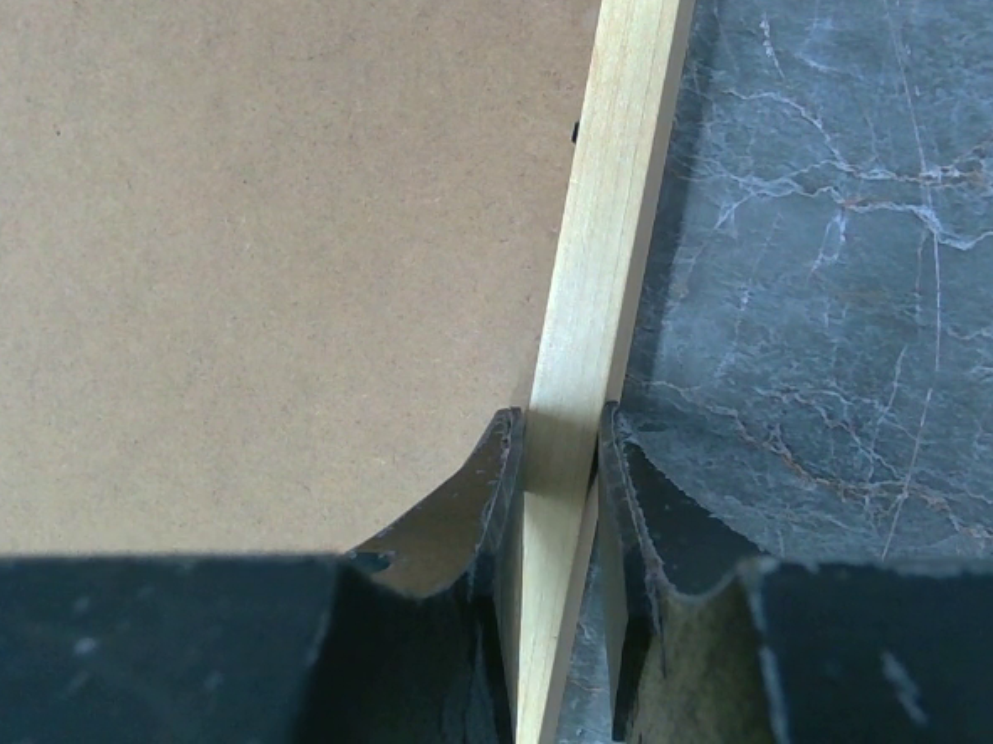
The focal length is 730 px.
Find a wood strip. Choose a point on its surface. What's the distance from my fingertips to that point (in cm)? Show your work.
Where the fingertips would meet: pixel (564, 425), depth ≈ 15.0 cm
Wood strip: pixel (609, 210), depth ≈ 14.2 cm
Ahead = object depth - fingertip depth = 14.2 - 15.0 = -0.8 cm
Right of the fingertips ≈ 0.9 cm
Down from the fingertips ≈ -4.3 cm
Straight-line distance = √(ahead² + right² + down²) = √((-0.8)² + 0.9² + (-4.3)²) = 4.5 cm
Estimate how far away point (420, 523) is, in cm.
8.7
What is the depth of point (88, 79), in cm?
18.5
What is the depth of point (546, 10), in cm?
15.2
